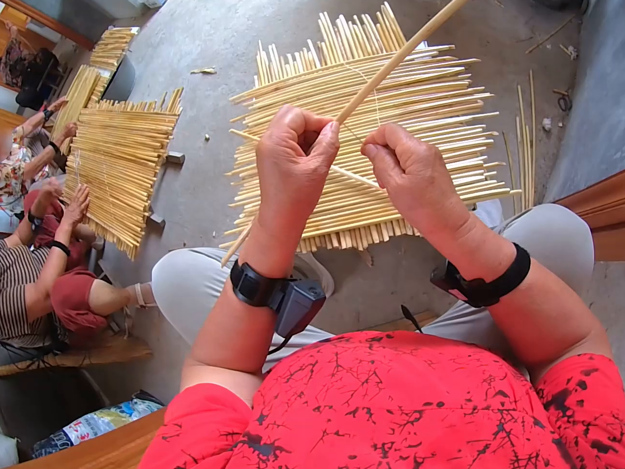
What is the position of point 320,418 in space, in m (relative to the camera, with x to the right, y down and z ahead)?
(0.004, 0.140, 0.196)

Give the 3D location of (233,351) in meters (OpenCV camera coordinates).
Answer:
(-0.085, 0.124, 0.292)

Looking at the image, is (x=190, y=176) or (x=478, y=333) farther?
(x=190, y=176)

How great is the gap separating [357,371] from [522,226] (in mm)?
264

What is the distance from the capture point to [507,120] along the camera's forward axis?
2.207 feet

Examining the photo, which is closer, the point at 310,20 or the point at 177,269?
the point at 177,269

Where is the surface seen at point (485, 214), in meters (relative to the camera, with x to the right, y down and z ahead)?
(0.430, -0.048, 0.650)

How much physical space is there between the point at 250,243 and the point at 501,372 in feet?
0.869

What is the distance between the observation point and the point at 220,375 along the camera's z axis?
281 mm

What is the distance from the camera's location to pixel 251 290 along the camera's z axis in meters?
0.283

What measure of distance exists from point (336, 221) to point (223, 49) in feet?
3.229

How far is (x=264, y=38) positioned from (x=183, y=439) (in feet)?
4.028

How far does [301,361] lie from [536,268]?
242 mm

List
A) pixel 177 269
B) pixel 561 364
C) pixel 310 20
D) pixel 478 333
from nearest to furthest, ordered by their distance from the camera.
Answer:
pixel 561 364
pixel 478 333
pixel 177 269
pixel 310 20

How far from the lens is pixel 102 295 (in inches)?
28.66

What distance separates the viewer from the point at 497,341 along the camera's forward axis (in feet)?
0.980

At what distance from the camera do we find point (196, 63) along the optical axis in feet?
3.536

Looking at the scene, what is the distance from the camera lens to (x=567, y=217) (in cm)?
25.5

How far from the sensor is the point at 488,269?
0.748 feet

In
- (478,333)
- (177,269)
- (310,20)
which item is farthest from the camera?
(310,20)

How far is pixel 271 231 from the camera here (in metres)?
0.266

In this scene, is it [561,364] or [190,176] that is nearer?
[561,364]

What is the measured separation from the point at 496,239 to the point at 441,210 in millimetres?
62
